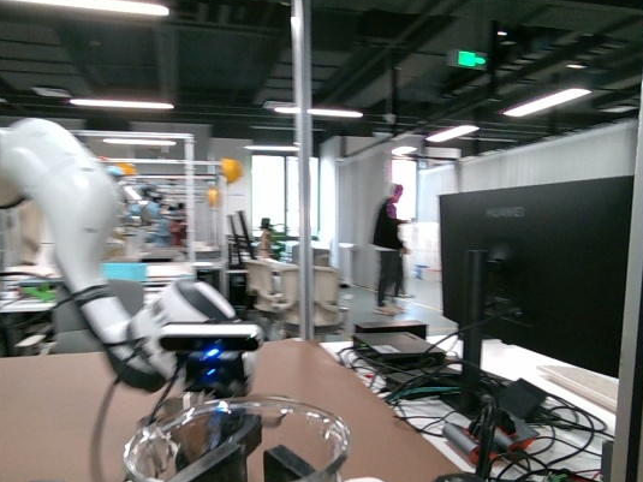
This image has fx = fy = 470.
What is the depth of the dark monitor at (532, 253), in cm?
89.1
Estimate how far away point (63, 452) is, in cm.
76.8
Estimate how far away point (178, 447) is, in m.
0.129
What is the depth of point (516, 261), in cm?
90.5
